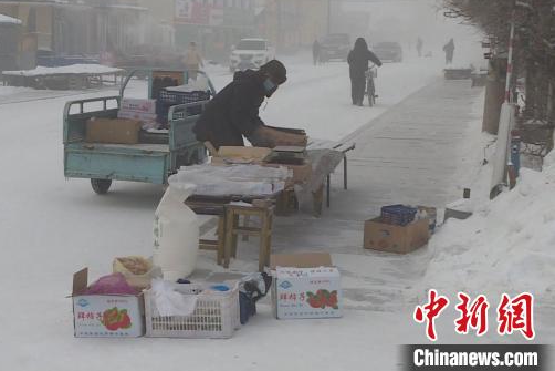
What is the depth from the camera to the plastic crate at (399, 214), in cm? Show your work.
Edge pixels: (380, 212), (416, 216)
Actual span parallel to the image plane ~ 33.7 cm
Apparent span = sqrt((416 - 380)**2 + (216 - 212)**2) = 36 px
Focal length ~ 880 px
Distance = focal length * actual span / apparent span = 880 * 33.7 / 36 = 823.8 cm
